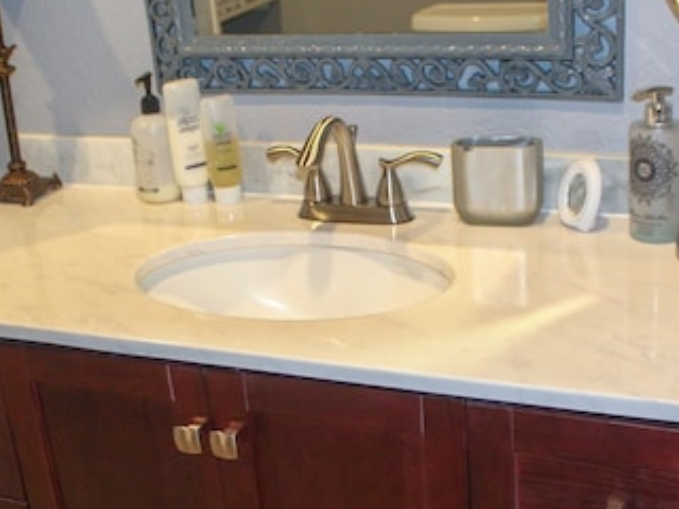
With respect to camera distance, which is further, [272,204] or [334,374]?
[272,204]

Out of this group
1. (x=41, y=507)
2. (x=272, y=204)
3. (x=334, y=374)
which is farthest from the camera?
(x=272, y=204)

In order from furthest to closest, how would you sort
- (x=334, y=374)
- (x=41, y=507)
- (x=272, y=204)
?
(x=272, y=204) → (x=41, y=507) → (x=334, y=374)

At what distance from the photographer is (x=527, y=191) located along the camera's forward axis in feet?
4.71

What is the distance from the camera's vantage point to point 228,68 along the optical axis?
1647 mm

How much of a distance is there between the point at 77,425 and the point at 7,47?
677 mm

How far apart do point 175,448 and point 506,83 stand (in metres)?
0.61

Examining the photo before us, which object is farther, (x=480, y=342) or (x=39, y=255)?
(x=39, y=255)

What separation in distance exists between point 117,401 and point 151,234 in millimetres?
332

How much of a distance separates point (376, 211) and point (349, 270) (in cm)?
8

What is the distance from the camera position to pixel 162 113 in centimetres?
169

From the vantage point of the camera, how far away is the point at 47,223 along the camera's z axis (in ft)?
5.41

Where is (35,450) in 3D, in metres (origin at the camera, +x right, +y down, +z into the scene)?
(-0.36, 0.23, 1.37)

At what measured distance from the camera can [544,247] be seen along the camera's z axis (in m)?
1.39

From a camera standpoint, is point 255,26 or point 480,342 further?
point 255,26

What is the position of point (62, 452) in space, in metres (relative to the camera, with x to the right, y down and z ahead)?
(-0.33, 0.23, 1.36)

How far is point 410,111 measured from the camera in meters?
1.56

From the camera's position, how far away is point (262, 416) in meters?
1.21

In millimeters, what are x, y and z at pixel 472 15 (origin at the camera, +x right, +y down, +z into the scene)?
(164, -295, 1468)

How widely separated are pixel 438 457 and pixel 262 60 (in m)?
0.70

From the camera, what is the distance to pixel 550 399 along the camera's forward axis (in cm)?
106

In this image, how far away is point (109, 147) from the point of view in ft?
5.79

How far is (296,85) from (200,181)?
188 millimetres
